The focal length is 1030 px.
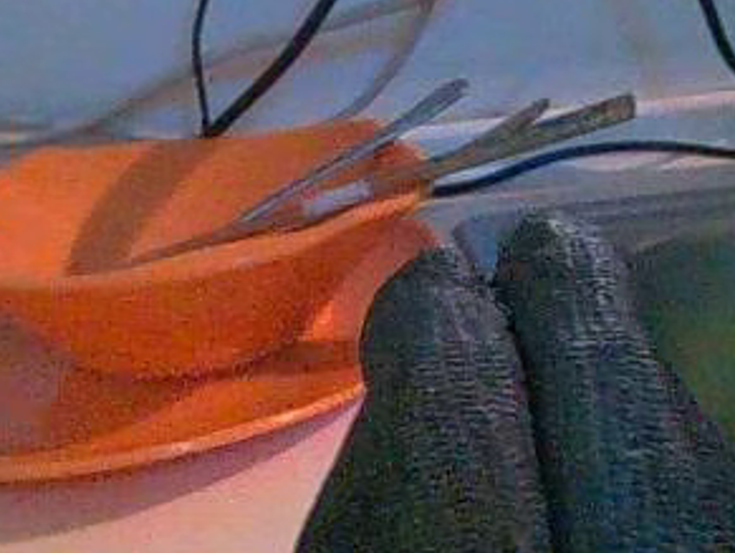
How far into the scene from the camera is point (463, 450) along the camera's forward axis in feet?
0.22

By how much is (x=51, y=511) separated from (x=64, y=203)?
0.550 feet

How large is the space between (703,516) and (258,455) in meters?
0.26

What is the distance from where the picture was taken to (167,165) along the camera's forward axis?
0.45 metres

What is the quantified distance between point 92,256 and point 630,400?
0.37 meters

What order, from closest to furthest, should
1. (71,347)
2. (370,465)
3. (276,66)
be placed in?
1. (370,465)
2. (71,347)
3. (276,66)

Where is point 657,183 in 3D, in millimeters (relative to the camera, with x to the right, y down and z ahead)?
(150, -48, 519)

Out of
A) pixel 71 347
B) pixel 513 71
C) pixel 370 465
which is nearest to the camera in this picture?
pixel 370 465

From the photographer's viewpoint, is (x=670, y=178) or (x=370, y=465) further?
(x=670, y=178)

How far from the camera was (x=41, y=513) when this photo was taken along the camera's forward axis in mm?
297

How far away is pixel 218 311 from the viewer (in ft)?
1.07

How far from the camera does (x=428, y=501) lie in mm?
64

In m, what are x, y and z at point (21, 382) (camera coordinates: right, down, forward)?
(-0.118, 0.036, 0.362)

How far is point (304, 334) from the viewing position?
373mm

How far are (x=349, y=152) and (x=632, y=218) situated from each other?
0.15 m

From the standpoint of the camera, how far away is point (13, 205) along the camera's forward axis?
0.42 meters

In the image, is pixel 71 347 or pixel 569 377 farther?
pixel 71 347

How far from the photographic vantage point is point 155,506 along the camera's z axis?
29.3cm

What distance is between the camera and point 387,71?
0.53m

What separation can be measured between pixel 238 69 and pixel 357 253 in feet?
0.66

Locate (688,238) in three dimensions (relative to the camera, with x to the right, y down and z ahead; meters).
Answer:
(0.148, -0.017, 0.466)

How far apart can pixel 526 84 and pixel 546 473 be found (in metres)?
0.49

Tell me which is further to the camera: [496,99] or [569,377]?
[496,99]
